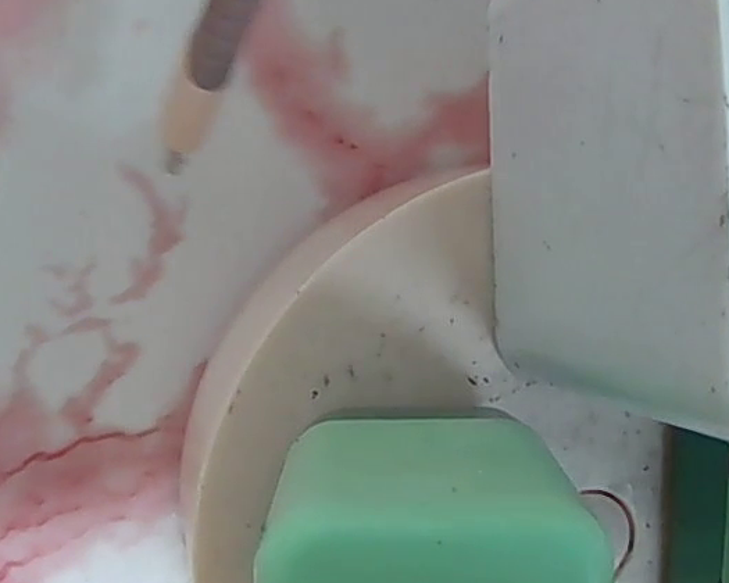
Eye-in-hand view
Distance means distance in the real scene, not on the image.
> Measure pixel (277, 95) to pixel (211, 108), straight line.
0.010 meters
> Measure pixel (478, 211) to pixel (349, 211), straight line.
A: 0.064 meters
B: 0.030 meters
B
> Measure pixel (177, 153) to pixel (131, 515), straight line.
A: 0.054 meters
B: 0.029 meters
A
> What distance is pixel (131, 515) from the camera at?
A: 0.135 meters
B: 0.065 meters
A
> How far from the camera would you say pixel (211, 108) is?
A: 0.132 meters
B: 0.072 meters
A
